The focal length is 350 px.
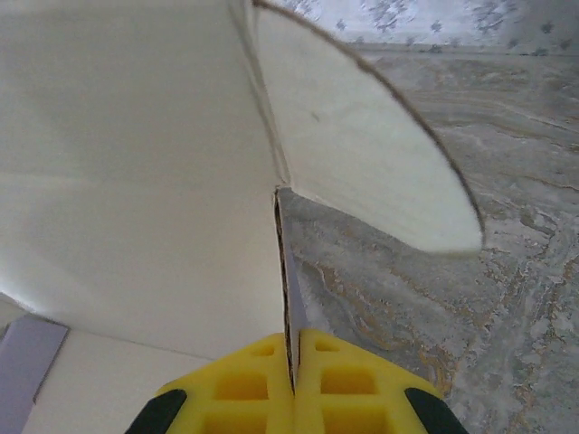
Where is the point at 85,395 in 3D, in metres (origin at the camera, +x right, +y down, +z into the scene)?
(-0.127, 0.111, 0.217)

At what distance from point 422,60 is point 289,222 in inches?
10.43

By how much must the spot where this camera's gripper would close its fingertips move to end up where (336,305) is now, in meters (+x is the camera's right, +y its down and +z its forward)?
(0.033, 0.031, 0.174)

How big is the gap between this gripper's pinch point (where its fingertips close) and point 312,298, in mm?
181

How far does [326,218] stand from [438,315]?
0.118 meters

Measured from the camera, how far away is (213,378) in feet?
0.225

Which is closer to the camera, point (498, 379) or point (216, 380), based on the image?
point (216, 380)

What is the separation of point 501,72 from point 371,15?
16.6 cm

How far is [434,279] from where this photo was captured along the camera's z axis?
0.267 m

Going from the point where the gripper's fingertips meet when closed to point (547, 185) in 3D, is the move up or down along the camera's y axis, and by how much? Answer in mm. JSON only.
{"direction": "up", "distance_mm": 62}

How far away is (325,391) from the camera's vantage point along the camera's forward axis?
0.234 feet

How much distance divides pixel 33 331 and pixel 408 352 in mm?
247

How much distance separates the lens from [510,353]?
232 mm

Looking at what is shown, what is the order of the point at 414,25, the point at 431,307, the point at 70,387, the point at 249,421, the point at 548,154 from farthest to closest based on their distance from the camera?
the point at 414,25 → the point at 548,154 → the point at 431,307 → the point at 70,387 → the point at 249,421

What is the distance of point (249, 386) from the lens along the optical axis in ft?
0.237

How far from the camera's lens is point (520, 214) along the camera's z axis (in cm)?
28.6

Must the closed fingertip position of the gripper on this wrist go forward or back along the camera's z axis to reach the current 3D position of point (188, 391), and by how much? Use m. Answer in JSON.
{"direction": "back", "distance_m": 0.029}

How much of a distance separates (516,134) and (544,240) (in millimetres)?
116

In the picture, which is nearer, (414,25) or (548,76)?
(548,76)

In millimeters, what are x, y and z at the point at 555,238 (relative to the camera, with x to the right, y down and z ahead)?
(205, 16, 270)

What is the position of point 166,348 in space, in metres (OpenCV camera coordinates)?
(-0.076, 0.081, 0.216)

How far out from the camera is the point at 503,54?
400 mm

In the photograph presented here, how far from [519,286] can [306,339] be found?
236 millimetres

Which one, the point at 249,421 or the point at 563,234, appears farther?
the point at 563,234

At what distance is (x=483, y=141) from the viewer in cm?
33.3

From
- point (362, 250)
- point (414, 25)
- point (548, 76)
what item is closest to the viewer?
point (362, 250)

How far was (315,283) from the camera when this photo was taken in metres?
0.279
